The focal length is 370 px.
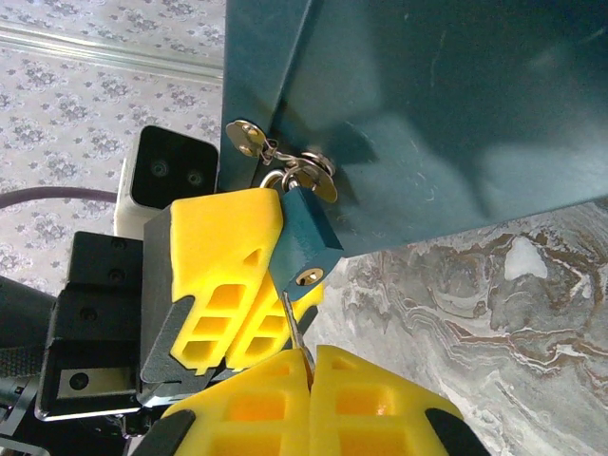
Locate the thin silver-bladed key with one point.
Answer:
(294, 322)

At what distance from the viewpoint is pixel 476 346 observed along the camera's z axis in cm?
17.1

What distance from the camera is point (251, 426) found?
0.06 metres

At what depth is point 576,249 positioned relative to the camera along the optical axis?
0.13 meters

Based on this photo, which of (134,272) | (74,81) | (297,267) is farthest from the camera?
(74,81)

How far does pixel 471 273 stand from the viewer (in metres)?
0.18

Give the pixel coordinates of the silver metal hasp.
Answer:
(284,162)

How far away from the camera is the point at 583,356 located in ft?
0.40

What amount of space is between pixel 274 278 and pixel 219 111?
71.2cm

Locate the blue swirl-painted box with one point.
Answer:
(427,114)

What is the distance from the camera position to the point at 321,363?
0.08 m

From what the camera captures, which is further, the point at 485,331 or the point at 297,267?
the point at 485,331

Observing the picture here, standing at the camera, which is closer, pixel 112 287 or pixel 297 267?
pixel 297 267

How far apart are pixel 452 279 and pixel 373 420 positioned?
14.7 centimetres

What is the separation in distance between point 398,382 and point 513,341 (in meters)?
0.10

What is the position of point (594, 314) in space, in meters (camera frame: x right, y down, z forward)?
(0.093, 0.028, 0.119)

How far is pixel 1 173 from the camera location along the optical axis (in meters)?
0.64

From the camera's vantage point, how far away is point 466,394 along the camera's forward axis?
0.570 feet

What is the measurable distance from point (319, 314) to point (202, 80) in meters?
0.56

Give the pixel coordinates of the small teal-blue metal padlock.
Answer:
(302, 242)

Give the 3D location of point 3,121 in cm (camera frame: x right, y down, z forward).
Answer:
(-53.7, -18.9, 65.2)
